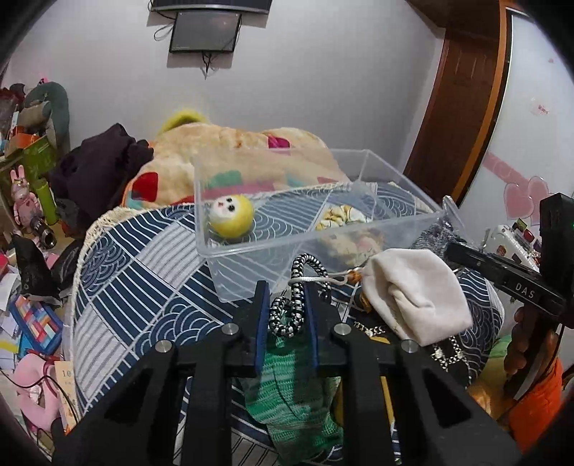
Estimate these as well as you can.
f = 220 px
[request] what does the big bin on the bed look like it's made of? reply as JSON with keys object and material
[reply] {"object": "bin", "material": "plastic"}
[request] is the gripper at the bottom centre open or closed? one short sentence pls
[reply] It's mostly closed, with a dotted item between its fingers.
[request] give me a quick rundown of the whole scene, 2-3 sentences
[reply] It's a bedroom with a bed covered in a patterned sheet, with a bin and a pile of mixed fabric items on top. One gripper reaches in from the bottom and another from the right. There's clutter on the left side and a brown door at the back right.
[request] How far away from the viewer does the spot at (445,351) sit?
[reply] 13.5 cm.
